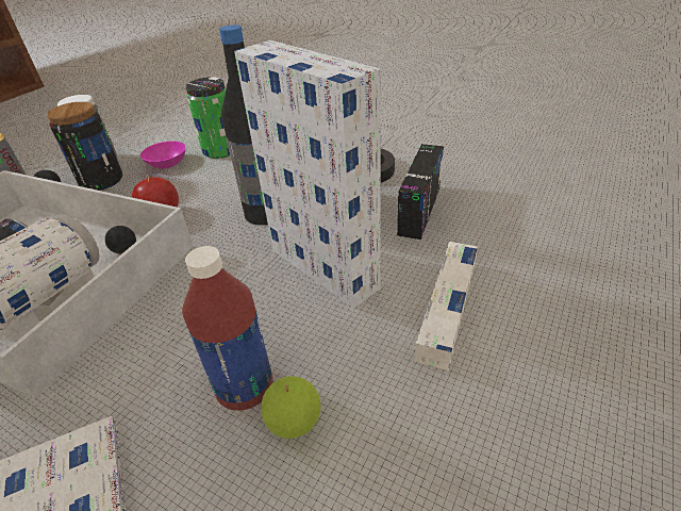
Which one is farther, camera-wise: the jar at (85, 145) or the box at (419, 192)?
the jar
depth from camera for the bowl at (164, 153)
roughly 984 millimetres
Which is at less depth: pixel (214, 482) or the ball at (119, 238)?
pixel (214, 482)
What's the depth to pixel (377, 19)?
roughly 1864 millimetres
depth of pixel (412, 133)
roughly 1015 millimetres
